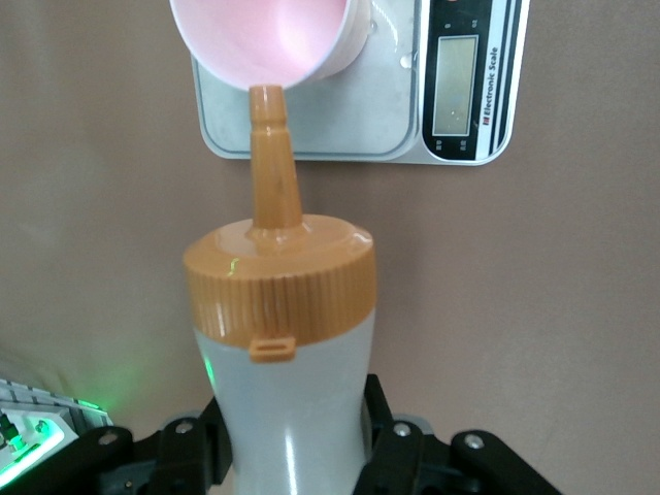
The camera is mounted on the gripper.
Q: How much should the hand move up or down, in its own frame, to line up with the orange nozzle cap near <276, 278>?
A: 6.4 centimetres up
Q: From the tips of the fingers, how far is it to the translucent whitish squeeze bottle near <289, 413>?
A: 7.3 centimetres
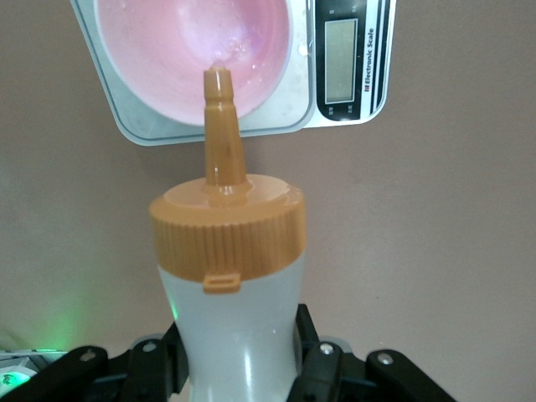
Q: From the tips of the fingers, how far is it to the bottle near <236, 336>?
A: 6.7 centimetres
